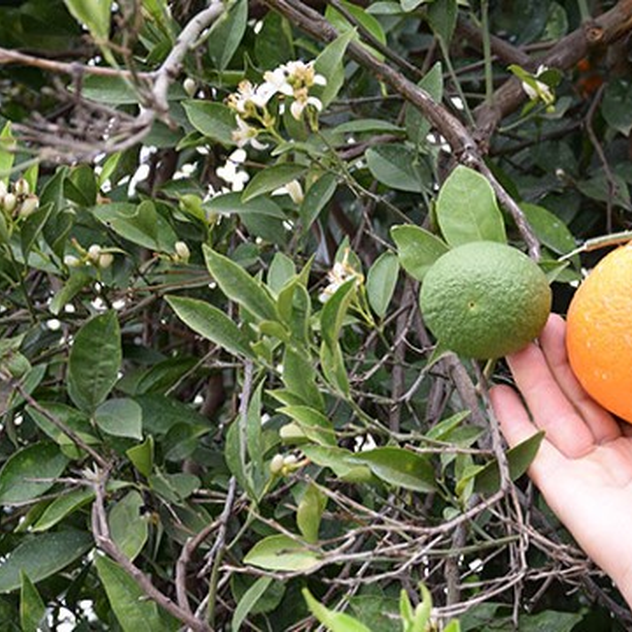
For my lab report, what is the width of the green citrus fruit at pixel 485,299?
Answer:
5.9 cm
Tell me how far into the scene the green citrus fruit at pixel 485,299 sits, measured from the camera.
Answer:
95.4 cm
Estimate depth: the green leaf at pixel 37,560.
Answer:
114.2 cm
